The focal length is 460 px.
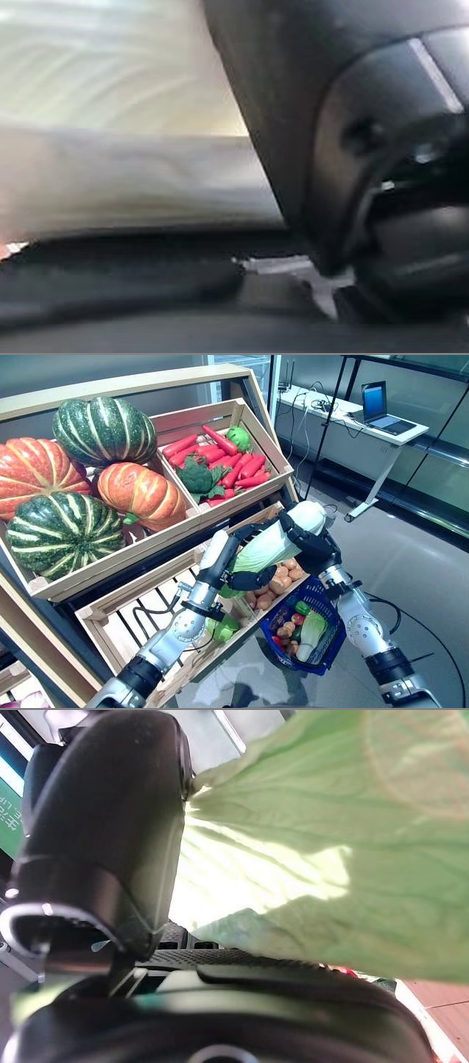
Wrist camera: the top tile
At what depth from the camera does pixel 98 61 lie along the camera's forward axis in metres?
0.087

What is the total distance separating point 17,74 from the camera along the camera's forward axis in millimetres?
87

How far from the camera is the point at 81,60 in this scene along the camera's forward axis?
0.286 feet

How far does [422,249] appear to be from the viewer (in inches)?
2.42

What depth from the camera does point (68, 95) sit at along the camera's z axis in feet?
0.288

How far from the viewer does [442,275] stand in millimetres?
61

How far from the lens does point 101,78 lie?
8.8 centimetres

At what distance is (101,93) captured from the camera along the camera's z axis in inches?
3.47

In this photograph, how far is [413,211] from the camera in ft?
0.206
